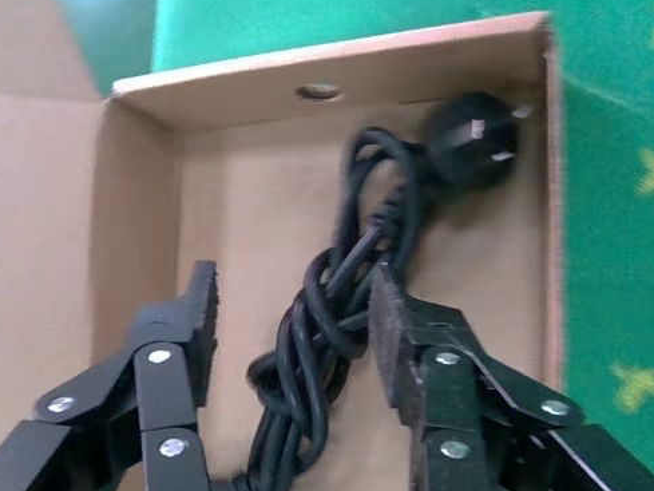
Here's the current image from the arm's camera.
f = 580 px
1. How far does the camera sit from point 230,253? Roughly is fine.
It's roughly 27 cm from the lens.
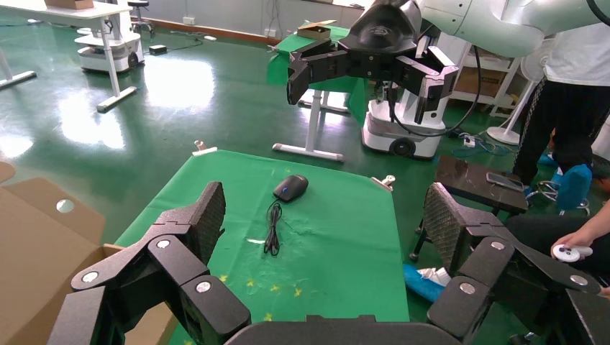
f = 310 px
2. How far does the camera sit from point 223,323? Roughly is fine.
It's roughly 7 cm from the lens.
